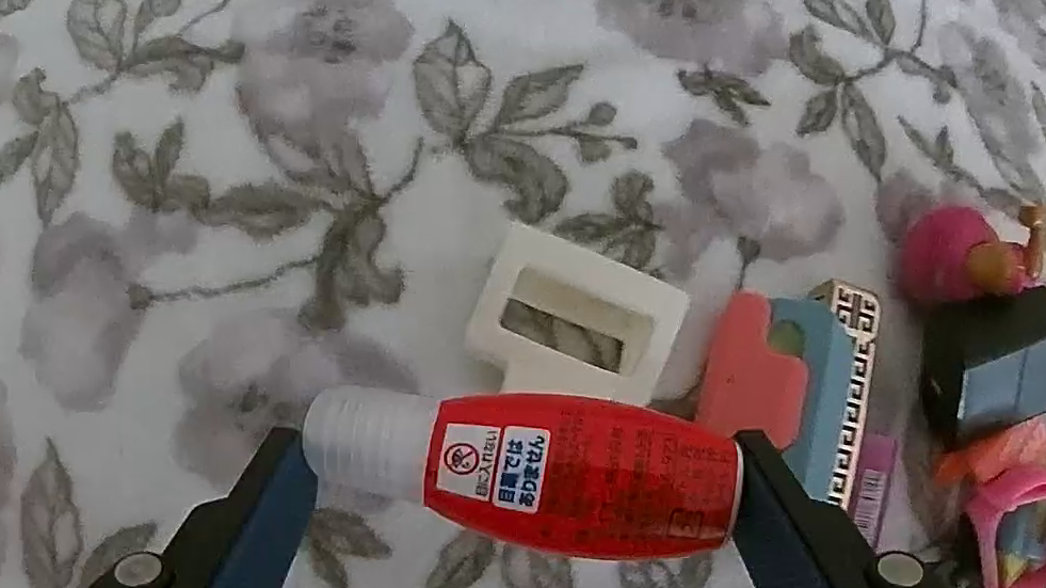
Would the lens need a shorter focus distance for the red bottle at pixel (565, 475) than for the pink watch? Yes.
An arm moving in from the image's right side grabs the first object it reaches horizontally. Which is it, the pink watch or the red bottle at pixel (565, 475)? The pink watch.
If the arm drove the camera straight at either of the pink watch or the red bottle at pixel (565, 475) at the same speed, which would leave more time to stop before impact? The pink watch.
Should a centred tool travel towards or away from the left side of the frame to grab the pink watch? Away from.
